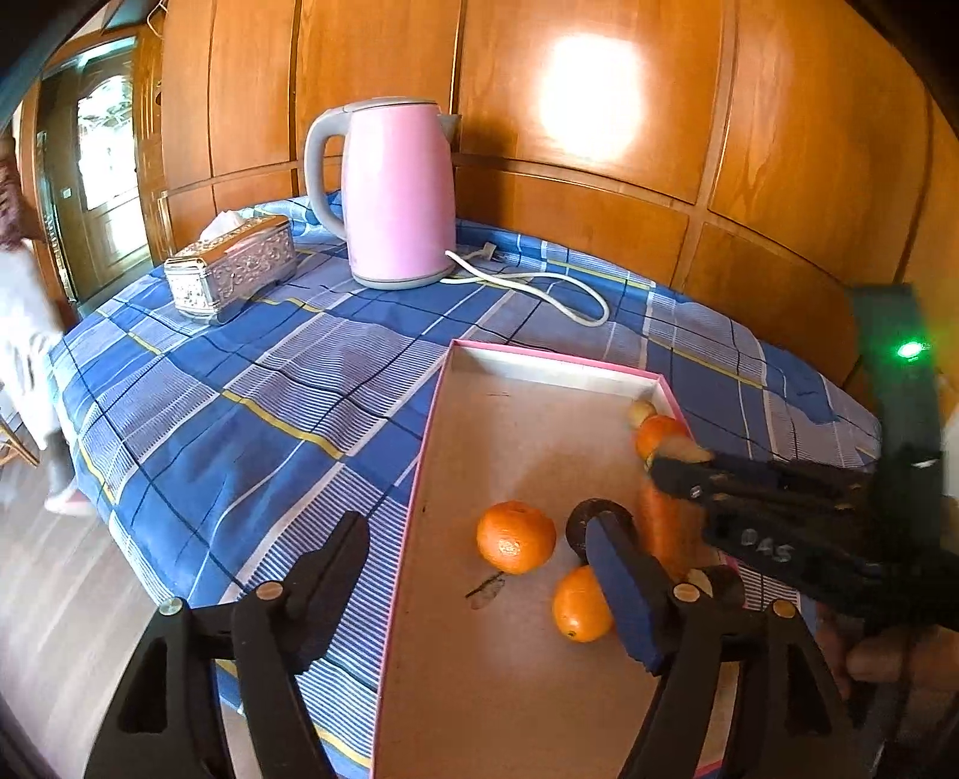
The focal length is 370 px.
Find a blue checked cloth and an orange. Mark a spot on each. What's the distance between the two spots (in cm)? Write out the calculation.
Blue checked cloth: pixel (239, 390), depth ≈ 28.2 cm
Orange: pixel (515, 536), depth ≈ 16.9 cm
Offset across the image ≈ 24.6 cm
Depth offset = 28.2 - 16.9 = 11.3 cm
Total distance = √(offset across the image² + depth offset²) = √(24.6² + 11.3²) = 27.1 cm
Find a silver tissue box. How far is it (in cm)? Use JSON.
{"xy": [231, 263], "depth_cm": 35.2}
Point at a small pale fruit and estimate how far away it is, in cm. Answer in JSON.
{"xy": [641, 410], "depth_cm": 27.0}
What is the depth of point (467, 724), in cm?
12.6
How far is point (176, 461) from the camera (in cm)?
21.4
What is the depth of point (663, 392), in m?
0.281
